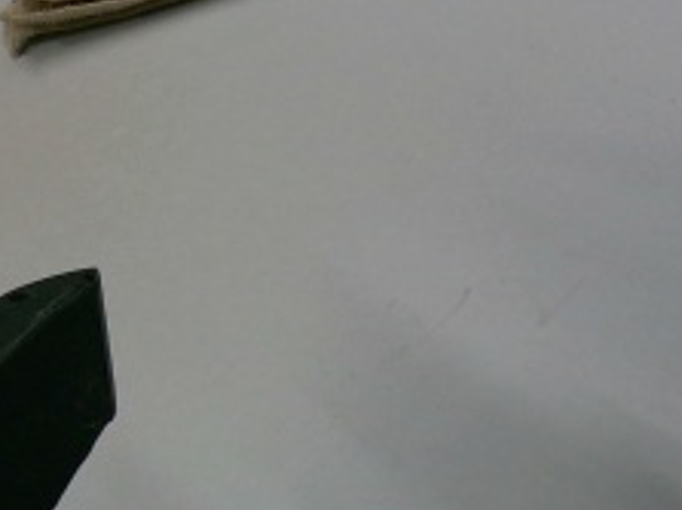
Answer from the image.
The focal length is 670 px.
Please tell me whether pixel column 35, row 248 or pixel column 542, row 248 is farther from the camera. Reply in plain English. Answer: Of pixel column 35, row 248 and pixel column 542, row 248, the camera is farther from pixel column 35, row 248.
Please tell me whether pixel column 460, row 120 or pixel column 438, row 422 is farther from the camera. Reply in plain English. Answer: Of pixel column 460, row 120 and pixel column 438, row 422, the camera is farther from pixel column 460, row 120.
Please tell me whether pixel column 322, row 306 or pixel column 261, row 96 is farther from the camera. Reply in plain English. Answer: Of pixel column 322, row 306 and pixel column 261, row 96, the camera is farther from pixel column 261, row 96.
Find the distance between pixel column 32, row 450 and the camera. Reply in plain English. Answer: Pixel column 32, row 450 appears at a camera distance of 7.3 cm.
